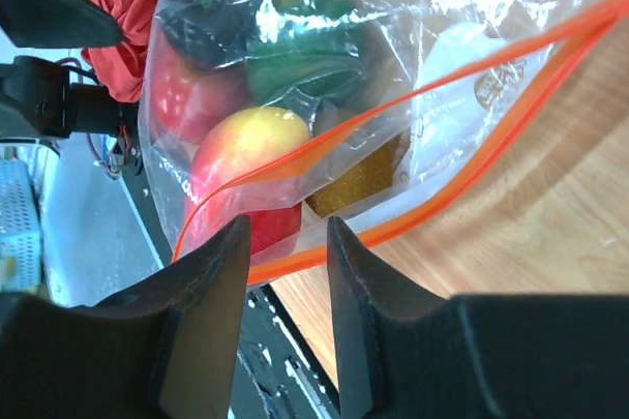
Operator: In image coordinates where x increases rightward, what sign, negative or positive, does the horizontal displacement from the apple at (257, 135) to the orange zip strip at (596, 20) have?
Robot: Positive.
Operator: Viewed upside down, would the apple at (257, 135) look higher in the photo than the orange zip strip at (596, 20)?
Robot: Yes.
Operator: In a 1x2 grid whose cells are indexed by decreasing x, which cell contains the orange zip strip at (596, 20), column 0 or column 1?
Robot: Column 0.
